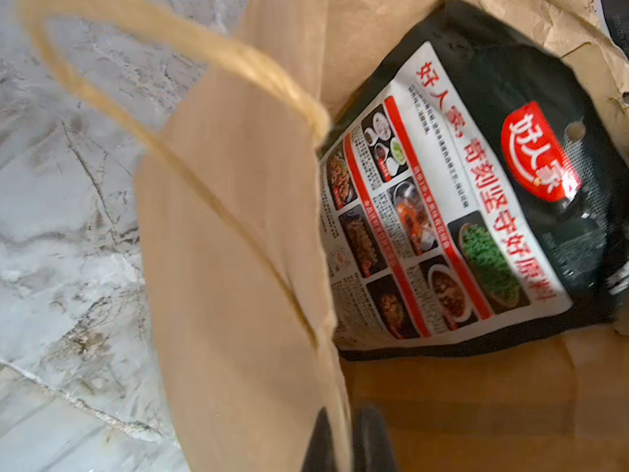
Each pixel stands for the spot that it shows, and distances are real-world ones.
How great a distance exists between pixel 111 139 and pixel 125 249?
3.48 inches

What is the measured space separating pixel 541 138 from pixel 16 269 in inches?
14.08

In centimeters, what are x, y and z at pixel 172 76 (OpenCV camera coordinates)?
(-13.0, -14.0, 37.2)

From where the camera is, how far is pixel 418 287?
209 mm

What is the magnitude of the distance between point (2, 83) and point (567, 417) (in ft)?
1.446

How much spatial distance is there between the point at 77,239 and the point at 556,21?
35.0 centimetres

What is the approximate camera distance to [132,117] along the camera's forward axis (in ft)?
1.145

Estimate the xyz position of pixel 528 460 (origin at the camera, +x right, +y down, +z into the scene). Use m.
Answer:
(0.103, 0.099, 0.186)

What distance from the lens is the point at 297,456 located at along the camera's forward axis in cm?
11.8

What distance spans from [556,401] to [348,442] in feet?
0.558

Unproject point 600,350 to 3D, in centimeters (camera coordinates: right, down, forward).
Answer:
(14.7, 5.4, 19.2)

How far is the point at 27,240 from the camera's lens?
0.321 meters

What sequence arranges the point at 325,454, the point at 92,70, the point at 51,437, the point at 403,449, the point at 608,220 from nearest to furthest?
the point at 325,454
the point at 608,220
the point at 403,449
the point at 51,437
the point at 92,70

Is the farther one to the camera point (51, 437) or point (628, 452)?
point (51, 437)

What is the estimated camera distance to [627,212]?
0.167 m

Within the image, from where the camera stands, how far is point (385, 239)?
0.211 meters

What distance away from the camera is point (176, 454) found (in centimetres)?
33.3

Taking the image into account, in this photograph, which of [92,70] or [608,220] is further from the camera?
[92,70]

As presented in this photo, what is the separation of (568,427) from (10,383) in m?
0.355

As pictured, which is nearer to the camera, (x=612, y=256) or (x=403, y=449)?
(x=612, y=256)

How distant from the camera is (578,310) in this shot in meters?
0.185

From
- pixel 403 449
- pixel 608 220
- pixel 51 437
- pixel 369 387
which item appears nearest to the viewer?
pixel 608 220

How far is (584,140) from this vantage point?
0.161 meters
